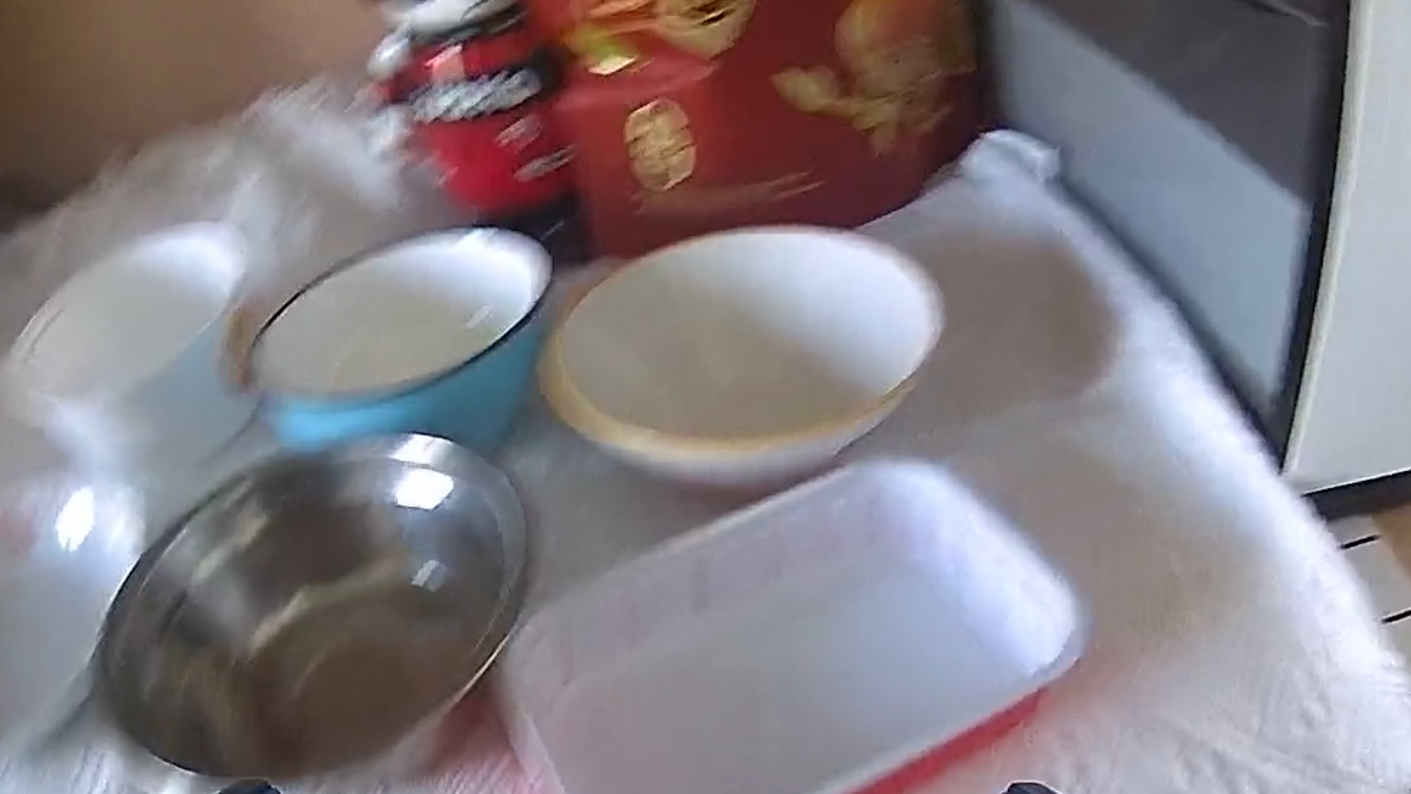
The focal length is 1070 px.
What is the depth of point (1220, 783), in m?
0.29
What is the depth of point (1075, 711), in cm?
32.4
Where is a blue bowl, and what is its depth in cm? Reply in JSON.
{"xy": [402, 345], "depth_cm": 50.8}
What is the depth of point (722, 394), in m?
0.45
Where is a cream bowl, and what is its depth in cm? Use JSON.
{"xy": [747, 381], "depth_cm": 45.3}
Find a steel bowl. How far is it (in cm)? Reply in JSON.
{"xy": [316, 610], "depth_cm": 41.9}
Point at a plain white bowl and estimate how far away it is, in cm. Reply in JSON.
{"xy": [129, 345], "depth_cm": 56.1}
